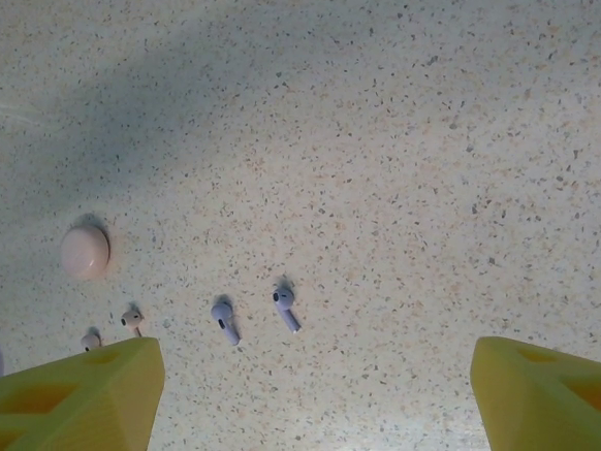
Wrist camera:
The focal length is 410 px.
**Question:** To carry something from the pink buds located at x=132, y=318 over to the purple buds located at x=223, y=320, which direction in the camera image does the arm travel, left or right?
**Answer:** Right.

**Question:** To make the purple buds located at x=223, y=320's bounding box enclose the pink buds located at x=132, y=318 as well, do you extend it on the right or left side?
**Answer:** Left.

